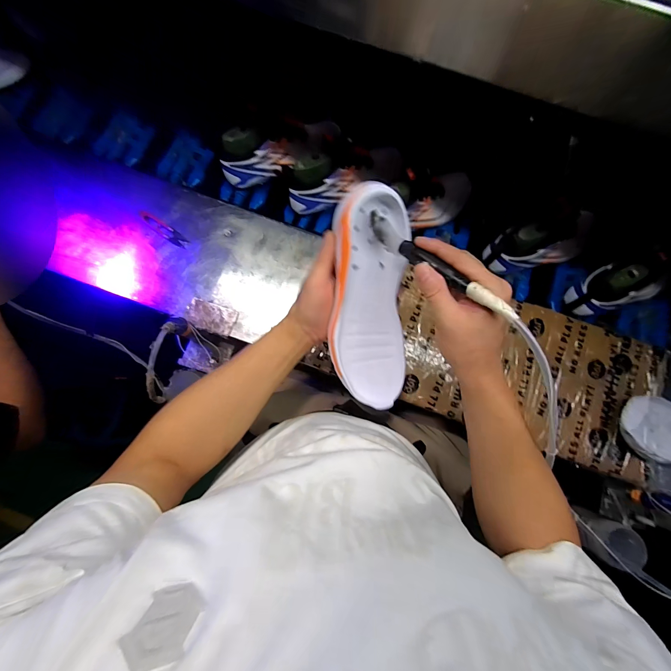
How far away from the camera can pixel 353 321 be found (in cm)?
38.2

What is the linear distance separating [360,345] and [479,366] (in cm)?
14.6

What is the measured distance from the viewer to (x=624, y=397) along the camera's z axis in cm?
51.7

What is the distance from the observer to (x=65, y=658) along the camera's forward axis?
139 millimetres

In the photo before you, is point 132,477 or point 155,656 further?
point 132,477

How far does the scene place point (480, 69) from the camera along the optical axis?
470mm

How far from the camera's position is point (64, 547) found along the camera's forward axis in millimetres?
202

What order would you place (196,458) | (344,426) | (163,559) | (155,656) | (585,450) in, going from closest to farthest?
(155,656) < (163,559) < (196,458) < (344,426) < (585,450)

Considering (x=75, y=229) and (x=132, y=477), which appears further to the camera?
(x=75, y=229)

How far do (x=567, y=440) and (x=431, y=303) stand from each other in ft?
1.419

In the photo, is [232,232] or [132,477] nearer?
[132,477]

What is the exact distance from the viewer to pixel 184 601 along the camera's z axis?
0.170 metres

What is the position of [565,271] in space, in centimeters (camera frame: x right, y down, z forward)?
(46.3, -12.8, 62.0)

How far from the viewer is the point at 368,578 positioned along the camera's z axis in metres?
0.204

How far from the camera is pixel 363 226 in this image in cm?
34.8

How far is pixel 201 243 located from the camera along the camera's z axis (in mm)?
566

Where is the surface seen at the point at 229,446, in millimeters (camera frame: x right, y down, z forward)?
(-128, 134, 372)

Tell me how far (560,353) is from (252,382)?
0.524 meters

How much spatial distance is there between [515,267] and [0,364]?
861 mm

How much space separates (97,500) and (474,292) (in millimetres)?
359

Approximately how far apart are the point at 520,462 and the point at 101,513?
0.362m

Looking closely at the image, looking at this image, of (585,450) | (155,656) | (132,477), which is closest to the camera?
(155,656)

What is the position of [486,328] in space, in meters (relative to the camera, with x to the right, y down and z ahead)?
(0.135, -0.007, 0.275)
